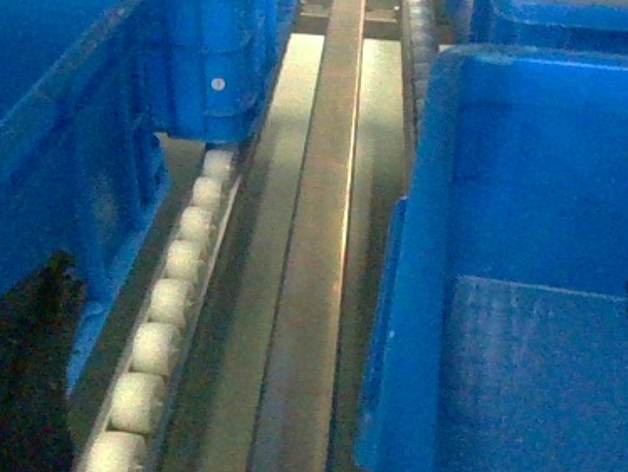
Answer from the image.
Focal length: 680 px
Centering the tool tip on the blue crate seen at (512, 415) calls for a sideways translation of 10.3cm to the right.
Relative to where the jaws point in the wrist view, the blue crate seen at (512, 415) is 22.5cm down.
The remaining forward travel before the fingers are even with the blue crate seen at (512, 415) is 14.7cm.
